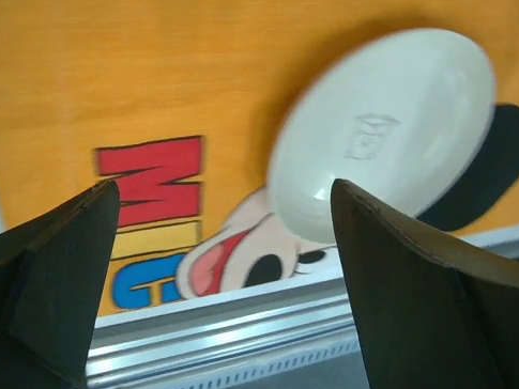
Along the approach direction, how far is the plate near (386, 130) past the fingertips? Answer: about 145 millimetres
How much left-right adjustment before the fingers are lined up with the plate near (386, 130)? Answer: right: 135 millimetres
